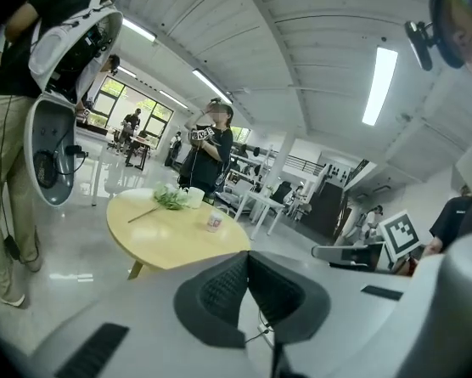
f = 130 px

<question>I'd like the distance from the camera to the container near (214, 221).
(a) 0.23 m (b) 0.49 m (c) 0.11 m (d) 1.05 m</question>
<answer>b</answer>
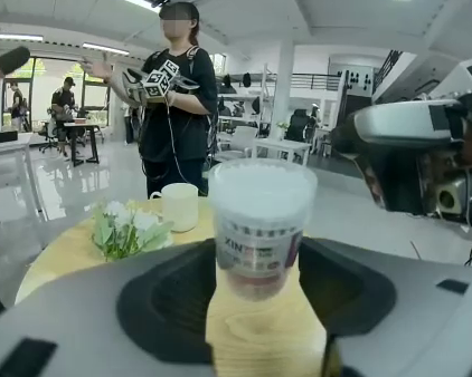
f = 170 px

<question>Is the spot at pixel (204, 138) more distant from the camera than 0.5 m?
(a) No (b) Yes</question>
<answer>b</answer>
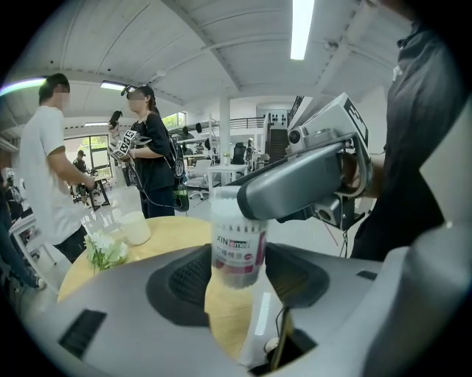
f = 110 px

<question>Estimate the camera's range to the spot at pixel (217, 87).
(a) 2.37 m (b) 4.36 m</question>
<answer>a</answer>
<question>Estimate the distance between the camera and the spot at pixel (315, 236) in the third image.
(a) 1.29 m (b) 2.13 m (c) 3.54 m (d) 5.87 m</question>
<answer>a</answer>
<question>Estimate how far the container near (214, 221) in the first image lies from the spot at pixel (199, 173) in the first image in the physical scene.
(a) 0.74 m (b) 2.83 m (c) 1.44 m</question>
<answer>a</answer>
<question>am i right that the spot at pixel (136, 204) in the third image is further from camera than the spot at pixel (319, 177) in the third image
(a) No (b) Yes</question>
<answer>b</answer>
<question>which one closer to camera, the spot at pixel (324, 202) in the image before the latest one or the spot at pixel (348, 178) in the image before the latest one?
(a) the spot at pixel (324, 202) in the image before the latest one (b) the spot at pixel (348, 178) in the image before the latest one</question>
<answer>a</answer>
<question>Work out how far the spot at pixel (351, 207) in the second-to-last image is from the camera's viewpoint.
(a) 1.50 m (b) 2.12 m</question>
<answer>b</answer>
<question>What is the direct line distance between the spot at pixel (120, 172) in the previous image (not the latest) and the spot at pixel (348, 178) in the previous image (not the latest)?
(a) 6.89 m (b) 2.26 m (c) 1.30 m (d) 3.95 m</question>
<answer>d</answer>
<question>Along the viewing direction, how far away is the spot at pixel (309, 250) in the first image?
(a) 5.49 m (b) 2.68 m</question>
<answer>b</answer>
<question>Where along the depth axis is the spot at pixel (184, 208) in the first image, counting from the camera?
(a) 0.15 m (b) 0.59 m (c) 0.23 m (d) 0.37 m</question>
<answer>b</answer>
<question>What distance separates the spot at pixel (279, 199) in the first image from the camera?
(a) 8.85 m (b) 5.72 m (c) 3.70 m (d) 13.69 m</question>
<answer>c</answer>
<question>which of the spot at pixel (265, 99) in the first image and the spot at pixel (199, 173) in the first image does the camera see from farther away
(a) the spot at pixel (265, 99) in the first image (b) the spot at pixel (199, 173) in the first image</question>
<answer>a</answer>
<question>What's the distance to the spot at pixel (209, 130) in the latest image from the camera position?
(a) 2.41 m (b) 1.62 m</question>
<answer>a</answer>
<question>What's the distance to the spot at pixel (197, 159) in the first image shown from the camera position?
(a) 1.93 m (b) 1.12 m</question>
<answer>b</answer>
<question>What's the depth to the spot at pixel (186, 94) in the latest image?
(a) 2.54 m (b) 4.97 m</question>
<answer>a</answer>
